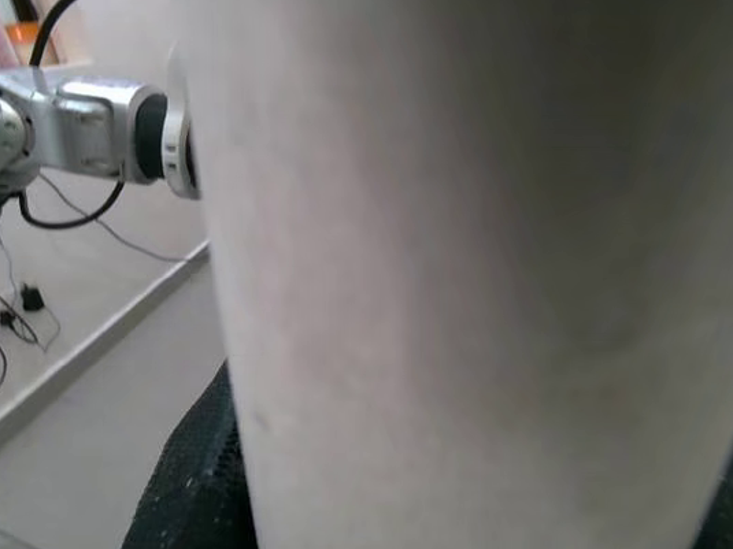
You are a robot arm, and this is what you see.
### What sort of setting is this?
Indoors, with a plain light floor and wall

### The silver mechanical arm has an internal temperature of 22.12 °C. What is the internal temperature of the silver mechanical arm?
22.12 °C

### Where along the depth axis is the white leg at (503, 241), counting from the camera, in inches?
It's 2.0 inches away.

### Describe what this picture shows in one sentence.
A large, blurry, pale surface that looks like skin fills most of the view, with a silver mechanical arm and black cables on the left and dark material at the bottom.

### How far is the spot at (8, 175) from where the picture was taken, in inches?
13.0 inches or so.

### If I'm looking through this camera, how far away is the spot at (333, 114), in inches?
1.9 inches from the camera.

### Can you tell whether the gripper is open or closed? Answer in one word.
No

